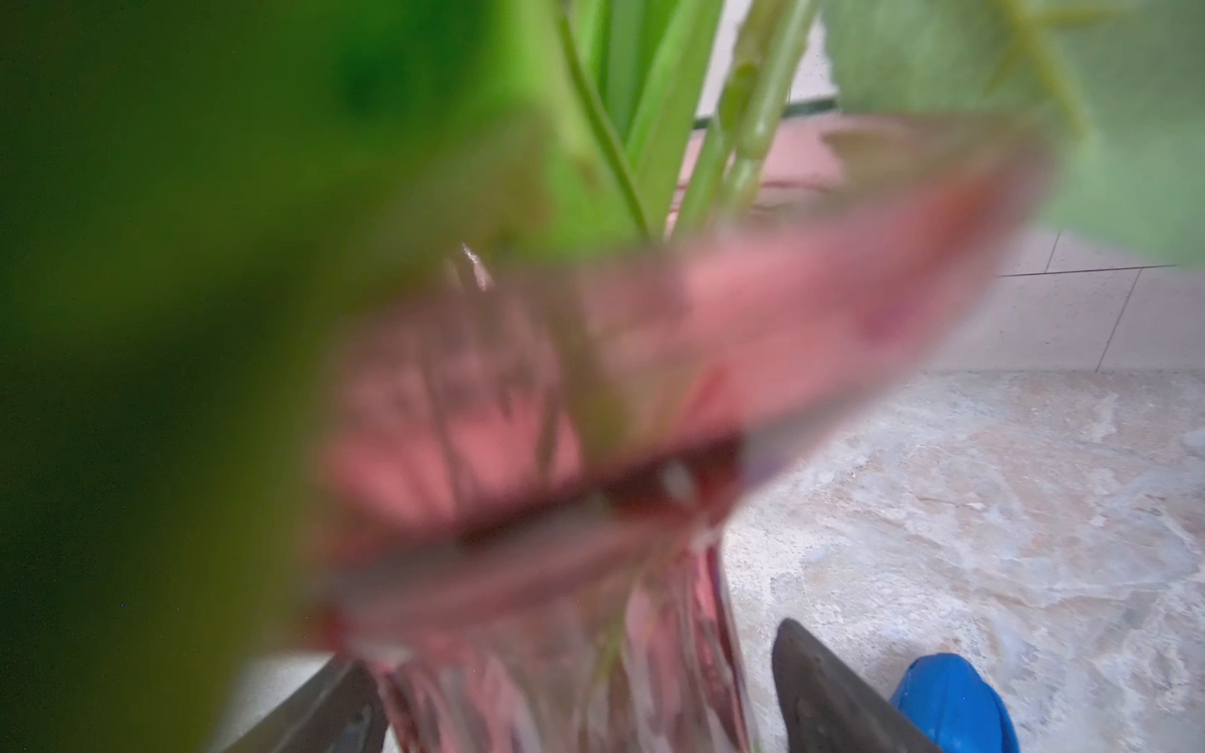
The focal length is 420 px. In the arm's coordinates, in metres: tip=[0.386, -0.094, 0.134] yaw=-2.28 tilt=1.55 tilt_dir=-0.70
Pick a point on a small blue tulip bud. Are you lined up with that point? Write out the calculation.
Small blue tulip bud: pixel (951, 704)
Where the gripper would land if it went straight down: below the image
Gap right in the image ≈ 0.120 m
Gap up in the image ≈ 0.023 m
Image right, in the arm's axes = (cos(yaw), sin(yaw)) = (cos(-2.28), sin(-2.28)) = (-0.651, -0.759)
Image up, in the arm's axes = (-sin(yaw), cos(yaw)) = (0.759, -0.651)
Move = gap right * image right + gap up * image up = 0.120 * (-0.651, -0.759) + 0.023 * (0.759, -0.651) = (-0.061, -0.106) m
New position = tip + move = (0.386, -0.094) + (-0.061, -0.106) = (0.325, -0.200) m
Distance to move = sqrt((-0.061)^2 + (-0.106)^2) = 0.122 m
Lined up (within 0.02 m)? 0.122 >= 0.02, so no
